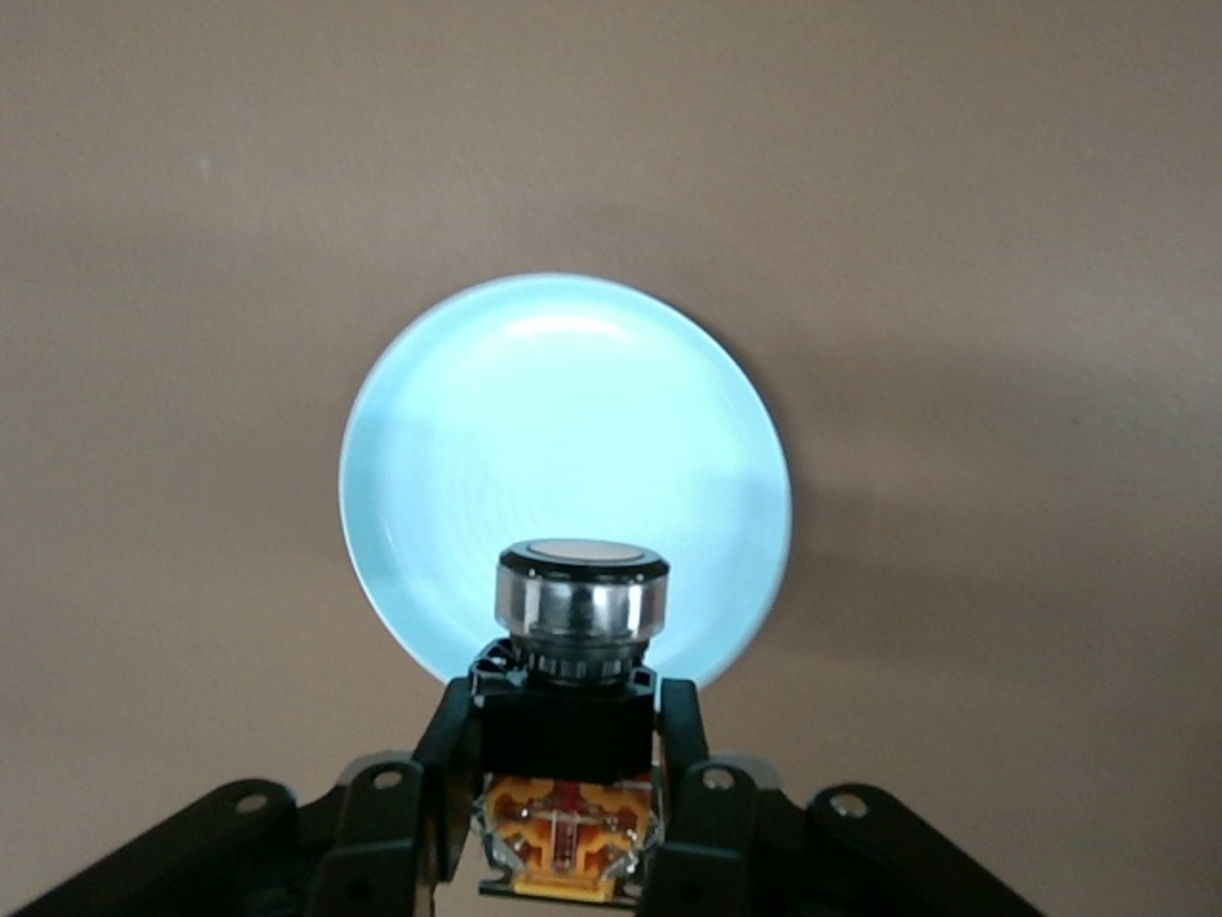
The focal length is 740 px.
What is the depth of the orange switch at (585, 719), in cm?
14.3
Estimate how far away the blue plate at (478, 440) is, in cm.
30.2
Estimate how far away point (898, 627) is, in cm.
30.6
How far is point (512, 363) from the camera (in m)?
0.301
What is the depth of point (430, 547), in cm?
32.4
